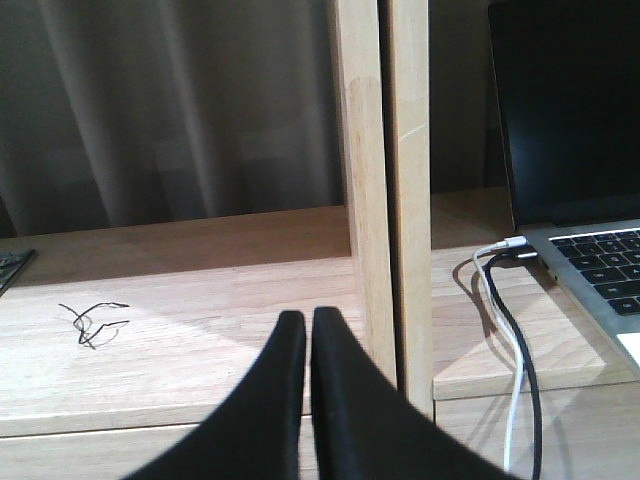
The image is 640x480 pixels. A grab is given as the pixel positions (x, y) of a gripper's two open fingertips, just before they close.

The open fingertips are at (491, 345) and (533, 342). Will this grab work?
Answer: Yes

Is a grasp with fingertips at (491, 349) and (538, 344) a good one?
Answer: Yes

